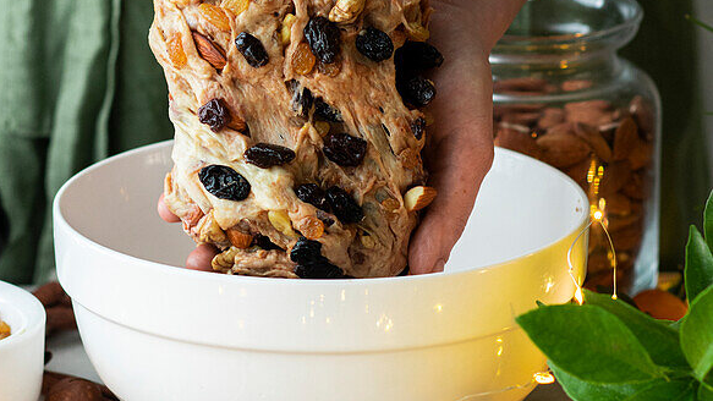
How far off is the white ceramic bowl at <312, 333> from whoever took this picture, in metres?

0.934 m

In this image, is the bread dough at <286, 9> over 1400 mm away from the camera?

No

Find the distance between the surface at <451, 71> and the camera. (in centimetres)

102.9 cm

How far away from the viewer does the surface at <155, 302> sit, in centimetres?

95.3 cm

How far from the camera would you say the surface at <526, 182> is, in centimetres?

112.0 cm

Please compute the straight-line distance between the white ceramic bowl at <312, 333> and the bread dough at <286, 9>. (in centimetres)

15.5 cm

